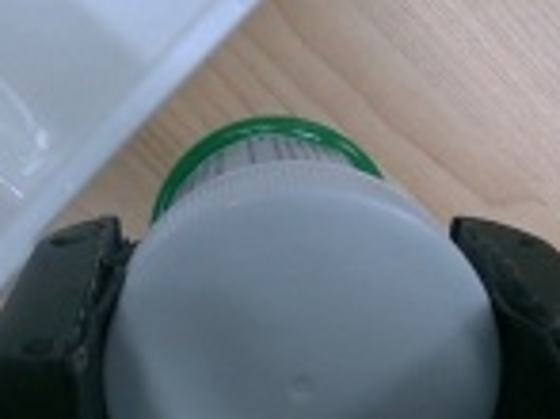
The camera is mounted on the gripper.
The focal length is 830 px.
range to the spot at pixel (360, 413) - 8 centimeters
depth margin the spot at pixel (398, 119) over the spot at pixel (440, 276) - 19 centimeters
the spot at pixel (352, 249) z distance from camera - 8 centimeters
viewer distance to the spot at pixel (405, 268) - 8 centimeters
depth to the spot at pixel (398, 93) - 28 centimeters
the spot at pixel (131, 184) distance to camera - 28 centimeters
